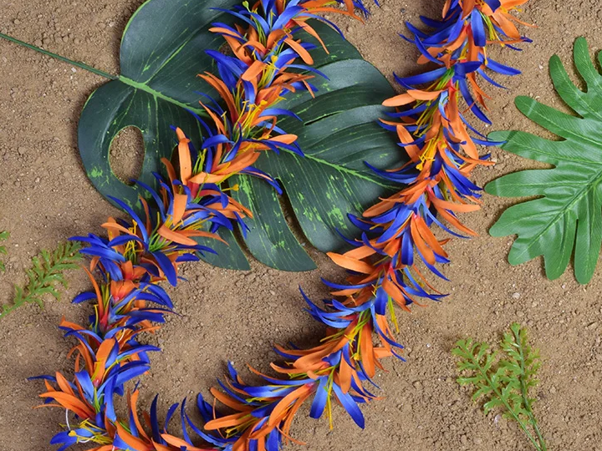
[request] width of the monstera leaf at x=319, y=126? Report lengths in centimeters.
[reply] 20.1 cm, roughly.
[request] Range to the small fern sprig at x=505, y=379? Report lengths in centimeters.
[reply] About 77.9 cm.
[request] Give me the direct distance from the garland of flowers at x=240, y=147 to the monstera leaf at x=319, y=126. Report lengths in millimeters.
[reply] My estimate is 69 mm.
